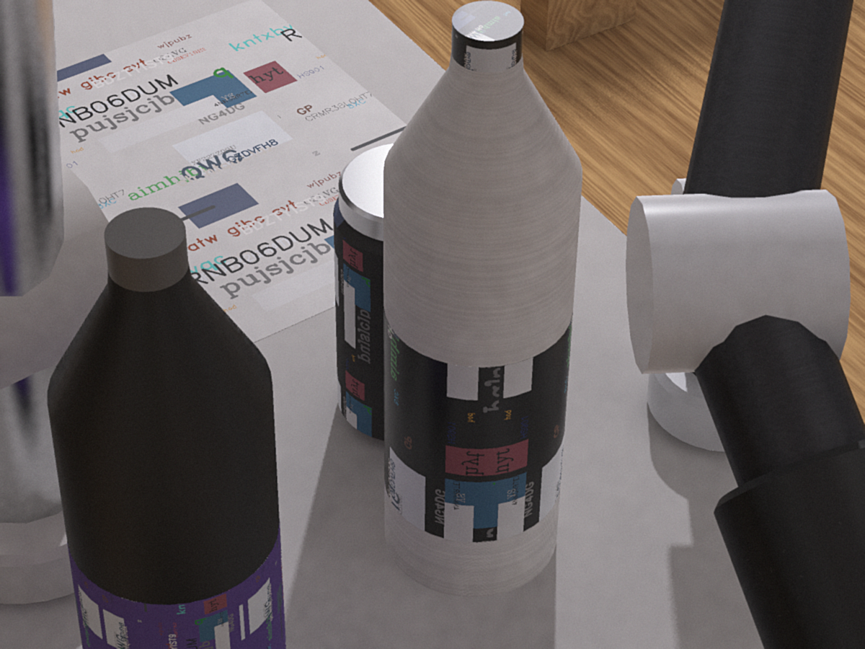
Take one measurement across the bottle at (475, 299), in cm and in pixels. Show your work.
Actual span ≈ 8.6 cm
Edges: (383, 299), (573, 299)
Span in pixels = 573 - 383 = 190 px
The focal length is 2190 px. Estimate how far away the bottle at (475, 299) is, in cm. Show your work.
Depth = focal length · actual span / span in pixels = 2190 · 8.6 / 190 = 99.1 cm
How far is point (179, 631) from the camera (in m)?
0.886
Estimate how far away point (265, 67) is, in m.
1.425
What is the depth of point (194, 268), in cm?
127.2
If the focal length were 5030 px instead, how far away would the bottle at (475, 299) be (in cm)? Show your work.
Depth = focal length · actual span / span in pixels = 5030 · 8.6 / 190 = 227.7 cm
